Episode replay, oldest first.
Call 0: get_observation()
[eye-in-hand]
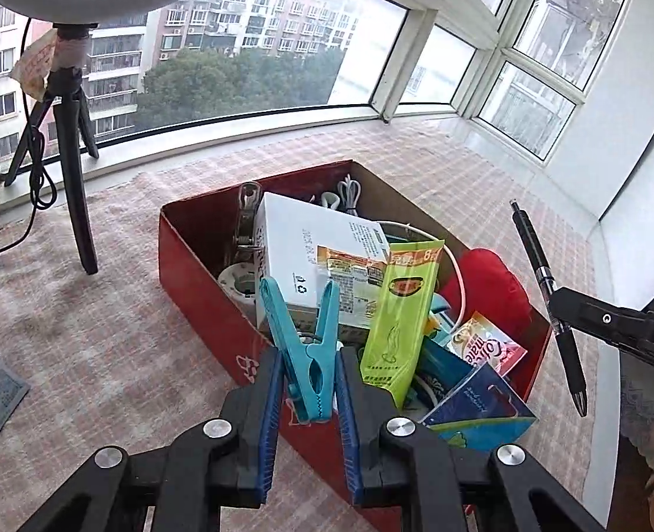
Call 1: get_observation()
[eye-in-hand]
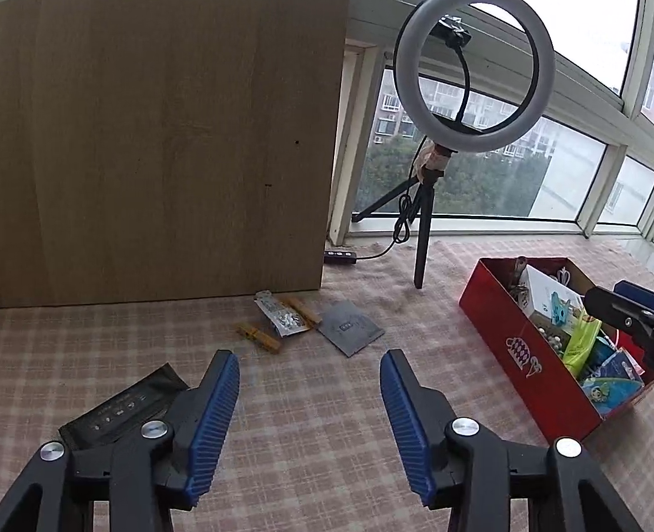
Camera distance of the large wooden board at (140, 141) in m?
0.351
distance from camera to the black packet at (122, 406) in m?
0.295
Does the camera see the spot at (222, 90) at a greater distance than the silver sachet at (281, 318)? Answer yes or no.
No
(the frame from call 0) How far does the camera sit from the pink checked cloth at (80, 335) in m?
0.244
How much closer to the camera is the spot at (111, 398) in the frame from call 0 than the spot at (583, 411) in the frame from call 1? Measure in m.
0.086
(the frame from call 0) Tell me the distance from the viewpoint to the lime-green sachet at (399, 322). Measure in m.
0.234
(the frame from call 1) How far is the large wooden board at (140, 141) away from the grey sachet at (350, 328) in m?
0.343
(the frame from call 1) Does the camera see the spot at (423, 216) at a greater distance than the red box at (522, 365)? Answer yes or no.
Yes
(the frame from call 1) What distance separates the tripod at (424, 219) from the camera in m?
0.545
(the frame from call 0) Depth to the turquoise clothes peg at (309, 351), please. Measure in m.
0.118
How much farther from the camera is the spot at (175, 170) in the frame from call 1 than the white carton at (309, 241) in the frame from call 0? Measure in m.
0.101
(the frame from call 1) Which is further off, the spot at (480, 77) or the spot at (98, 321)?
spot at (480, 77)
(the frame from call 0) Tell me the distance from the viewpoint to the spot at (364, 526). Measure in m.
0.215
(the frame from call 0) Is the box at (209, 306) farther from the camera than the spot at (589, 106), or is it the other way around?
spot at (589, 106)
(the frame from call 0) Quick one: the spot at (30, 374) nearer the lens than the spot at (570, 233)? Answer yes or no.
Yes
